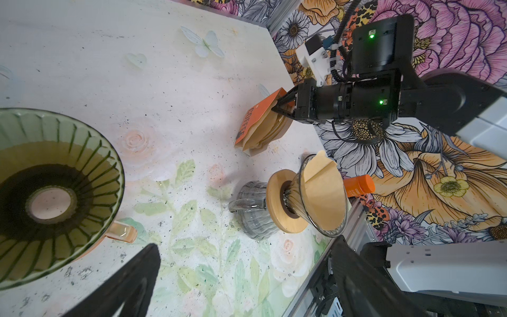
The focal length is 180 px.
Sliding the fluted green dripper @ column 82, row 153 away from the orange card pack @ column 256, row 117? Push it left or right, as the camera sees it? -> Left
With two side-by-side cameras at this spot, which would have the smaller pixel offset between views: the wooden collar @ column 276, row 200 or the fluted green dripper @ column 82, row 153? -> The wooden collar
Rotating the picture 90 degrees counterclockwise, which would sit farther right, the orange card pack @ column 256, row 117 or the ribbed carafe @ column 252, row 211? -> The ribbed carafe
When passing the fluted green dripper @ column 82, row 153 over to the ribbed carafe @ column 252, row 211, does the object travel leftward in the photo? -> No
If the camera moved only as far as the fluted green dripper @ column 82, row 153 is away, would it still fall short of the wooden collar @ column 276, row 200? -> Yes
